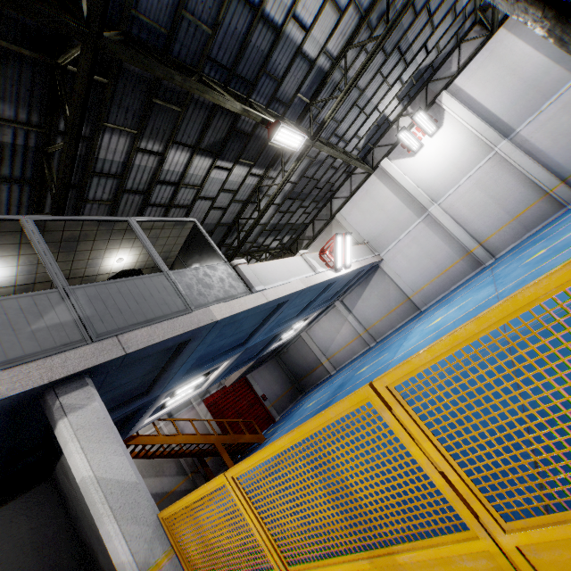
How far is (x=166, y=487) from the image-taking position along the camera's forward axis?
46.0 ft

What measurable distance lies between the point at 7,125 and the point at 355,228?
1606cm

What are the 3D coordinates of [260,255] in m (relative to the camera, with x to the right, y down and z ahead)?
(-1.65, -2.01, 19.19)

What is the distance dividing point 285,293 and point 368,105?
34.5ft

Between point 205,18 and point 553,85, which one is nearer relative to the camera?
point 205,18

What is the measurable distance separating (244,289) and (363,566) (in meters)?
6.32

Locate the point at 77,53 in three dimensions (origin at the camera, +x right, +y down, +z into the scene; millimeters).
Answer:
(-3708, -4121, 5082)

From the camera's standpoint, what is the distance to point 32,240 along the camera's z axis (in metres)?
5.21

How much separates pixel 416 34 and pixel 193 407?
21404mm

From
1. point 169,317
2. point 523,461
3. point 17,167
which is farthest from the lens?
point 17,167

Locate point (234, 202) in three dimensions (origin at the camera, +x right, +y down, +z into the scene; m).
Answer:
(-2.29, -3.68, 12.74)

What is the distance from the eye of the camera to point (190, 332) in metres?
6.00

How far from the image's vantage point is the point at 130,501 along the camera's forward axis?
380 cm

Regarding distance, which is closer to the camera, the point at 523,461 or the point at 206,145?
the point at 523,461

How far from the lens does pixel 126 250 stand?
7.77m

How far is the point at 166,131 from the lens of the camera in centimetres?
808

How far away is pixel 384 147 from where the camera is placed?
16.5m

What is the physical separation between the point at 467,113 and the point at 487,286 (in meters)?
9.41

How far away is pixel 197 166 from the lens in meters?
9.78

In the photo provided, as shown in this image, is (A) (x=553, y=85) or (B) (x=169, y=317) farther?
(A) (x=553, y=85)

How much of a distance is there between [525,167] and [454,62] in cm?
623

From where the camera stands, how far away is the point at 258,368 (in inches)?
872

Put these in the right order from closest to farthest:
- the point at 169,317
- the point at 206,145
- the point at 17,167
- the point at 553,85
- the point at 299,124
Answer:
the point at 169,317, the point at 17,167, the point at 206,145, the point at 299,124, the point at 553,85
